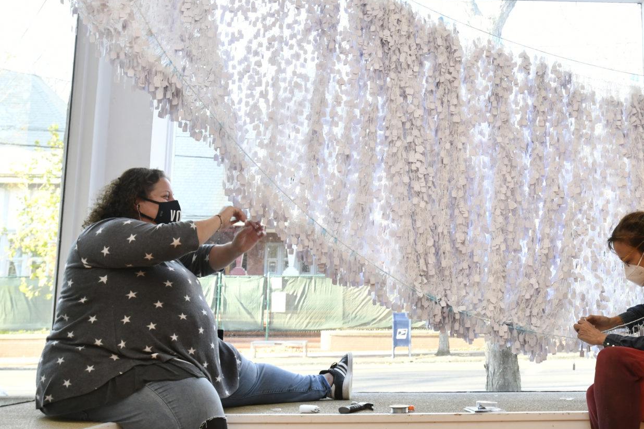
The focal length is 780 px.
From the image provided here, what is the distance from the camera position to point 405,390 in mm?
2697

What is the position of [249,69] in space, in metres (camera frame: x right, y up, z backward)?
(-0.18, 0.38, -2.09)

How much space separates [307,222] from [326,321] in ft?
2.57

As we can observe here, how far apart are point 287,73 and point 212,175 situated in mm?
871

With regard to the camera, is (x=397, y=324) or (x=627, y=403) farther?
(x=397, y=324)

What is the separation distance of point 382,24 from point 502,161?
52 centimetres

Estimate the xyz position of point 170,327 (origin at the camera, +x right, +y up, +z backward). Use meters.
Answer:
(-0.37, -0.28, -2.02)

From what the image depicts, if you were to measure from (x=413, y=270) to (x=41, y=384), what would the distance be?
959 millimetres

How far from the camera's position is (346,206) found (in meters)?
2.10

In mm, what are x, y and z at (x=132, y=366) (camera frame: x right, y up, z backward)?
(-444, -364, -1968)

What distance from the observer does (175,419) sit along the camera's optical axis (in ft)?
6.38

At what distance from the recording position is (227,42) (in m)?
2.09

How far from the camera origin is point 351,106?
214cm

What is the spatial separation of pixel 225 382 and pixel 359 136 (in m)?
0.80

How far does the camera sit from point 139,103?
284 cm

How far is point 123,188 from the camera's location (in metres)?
2.17

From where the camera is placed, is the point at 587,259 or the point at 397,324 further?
the point at 397,324

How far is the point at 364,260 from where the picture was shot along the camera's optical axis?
82.7 inches

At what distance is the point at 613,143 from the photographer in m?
2.23

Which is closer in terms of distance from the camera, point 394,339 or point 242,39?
point 242,39

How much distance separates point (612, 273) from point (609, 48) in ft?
3.57
